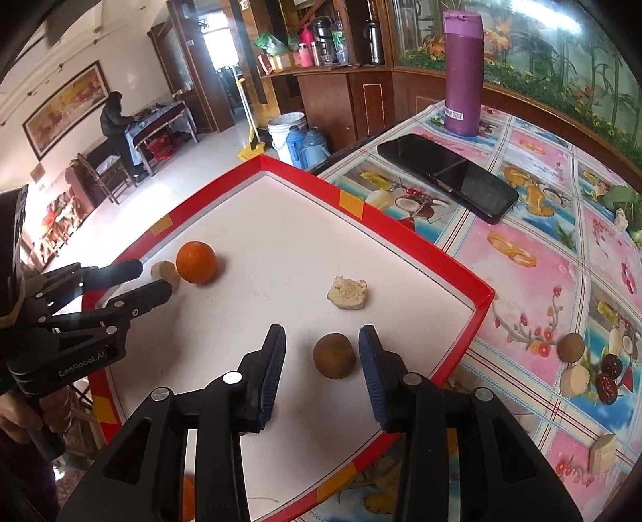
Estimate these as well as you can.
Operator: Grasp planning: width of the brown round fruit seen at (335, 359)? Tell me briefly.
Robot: Around 2.2 centimetres across.
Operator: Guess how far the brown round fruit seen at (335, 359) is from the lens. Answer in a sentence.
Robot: The depth is 12.2 centimetres.
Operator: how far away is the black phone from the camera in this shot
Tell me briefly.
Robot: Roughly 24.1 centimetres.
